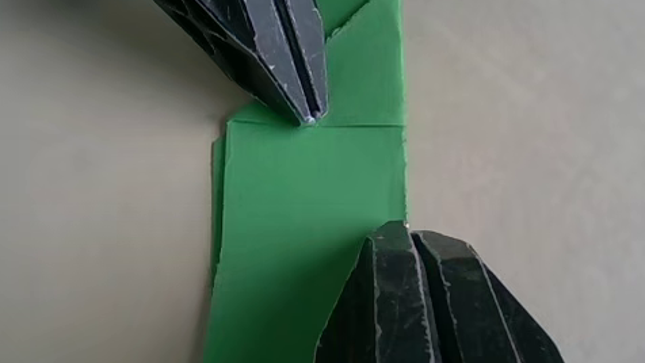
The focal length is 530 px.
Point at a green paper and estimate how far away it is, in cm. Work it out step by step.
Position in the image: (302, 193)
Opposite edges: (214, 201), (404, 218)
Span in the image = sqrt((404 - 214)**2 + (218 - 201)**2) = 191 px
Physical span ~ 3.8 cm
Distance from the camera = focal length * physical span / span in the image = 530 * 3.8 / 191 = 10.5 cm
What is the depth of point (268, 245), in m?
0.103
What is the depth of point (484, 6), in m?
0.132
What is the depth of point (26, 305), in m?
0.097
